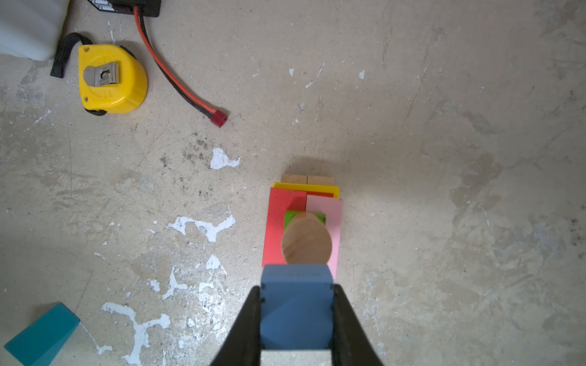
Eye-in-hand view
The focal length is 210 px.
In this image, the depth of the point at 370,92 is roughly 0.21 m.
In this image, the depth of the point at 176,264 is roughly 0.21 m.
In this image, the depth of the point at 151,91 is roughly 0.22 m.
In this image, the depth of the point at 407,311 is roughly 0.20 m.
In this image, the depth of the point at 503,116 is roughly 0.20 m.
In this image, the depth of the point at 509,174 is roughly 0.20 m.
